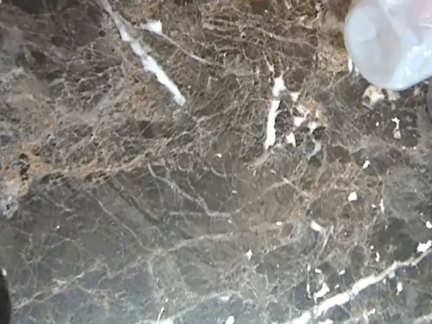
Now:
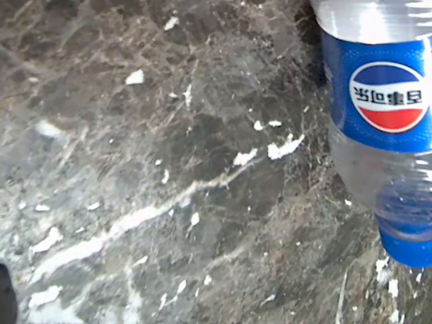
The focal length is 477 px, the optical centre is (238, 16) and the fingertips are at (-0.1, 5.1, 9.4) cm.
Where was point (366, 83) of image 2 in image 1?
out of view
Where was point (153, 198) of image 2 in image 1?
[372, 270]
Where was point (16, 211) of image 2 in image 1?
[306, 271]
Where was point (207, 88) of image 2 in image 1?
[392, 201]
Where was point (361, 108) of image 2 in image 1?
out of view
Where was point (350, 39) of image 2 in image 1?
out of view
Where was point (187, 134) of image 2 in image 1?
[385, 229]
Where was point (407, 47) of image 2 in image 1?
out of view
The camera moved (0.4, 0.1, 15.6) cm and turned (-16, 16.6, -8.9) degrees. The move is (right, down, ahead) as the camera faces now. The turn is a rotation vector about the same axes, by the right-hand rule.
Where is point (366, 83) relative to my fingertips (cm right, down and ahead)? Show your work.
Match in image 1: out of view, so can't triangulate
Depth ≈ 16.9 cm
Right of the camera ≈ 4.5 cm
Down from the camera ≈ 2.2 cm
Offset = (right, down, depth) − fingertips = (4.5, 2.2, 16.9) − (-0.1, 5.1, 9.4) = (4.6, -2.9, 7.5) cm
Between the fingers? no
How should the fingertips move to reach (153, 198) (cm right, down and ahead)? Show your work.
Match in image 1: (372, 270)
Lens distortion: small, but non-square pixels can throw off triangulation
Depth ≈ 16.4 cm
Right of the camera ≈ -2.9 cm
Down from the camera ≈ 5.9 cm
Offset = (right, down, depth) − fingertips = (-2.9, 5.9, 16.4) − (-0.1, 5.1, 9.4) = (-2.8, 0.8, 7.0) cm
Between the fingers? no
